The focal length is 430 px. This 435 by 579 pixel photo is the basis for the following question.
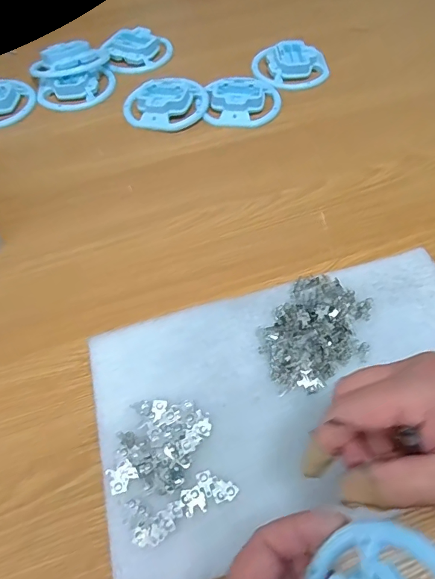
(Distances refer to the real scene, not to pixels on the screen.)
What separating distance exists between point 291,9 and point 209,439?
2.407 feet

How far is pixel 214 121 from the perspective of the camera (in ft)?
1.711

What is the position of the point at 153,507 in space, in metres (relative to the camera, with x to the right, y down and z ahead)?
(-0.041, 0.141, 0.279)

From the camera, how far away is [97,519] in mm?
287

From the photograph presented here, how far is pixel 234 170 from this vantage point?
477mm

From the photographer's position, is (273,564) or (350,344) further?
(350,344)

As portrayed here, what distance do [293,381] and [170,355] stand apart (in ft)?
0.321

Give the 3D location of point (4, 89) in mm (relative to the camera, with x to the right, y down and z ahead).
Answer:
(-274, -258, 552)

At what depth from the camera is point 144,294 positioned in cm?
38.7

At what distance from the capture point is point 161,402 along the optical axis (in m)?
0.317

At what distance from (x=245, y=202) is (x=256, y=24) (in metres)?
0.452

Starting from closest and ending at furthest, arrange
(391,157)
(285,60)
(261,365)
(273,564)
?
(273,564), (261,365), (391,157), (285,60)

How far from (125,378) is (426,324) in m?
0.245

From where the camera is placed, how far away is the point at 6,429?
322mm

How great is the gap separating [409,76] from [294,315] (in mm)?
460

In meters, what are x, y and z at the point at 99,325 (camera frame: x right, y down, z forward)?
(-0.101, 0.031, 0.367)

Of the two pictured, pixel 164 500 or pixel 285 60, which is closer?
pixel 164 500

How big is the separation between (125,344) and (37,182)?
0.240 meters

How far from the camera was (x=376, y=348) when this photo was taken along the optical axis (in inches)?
13.23

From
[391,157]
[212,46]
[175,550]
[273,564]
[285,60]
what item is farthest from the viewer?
[212,46]

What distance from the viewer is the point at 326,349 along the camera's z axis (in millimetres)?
336

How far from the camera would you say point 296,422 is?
1.015 feet

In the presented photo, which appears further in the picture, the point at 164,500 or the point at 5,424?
the point at 5,424
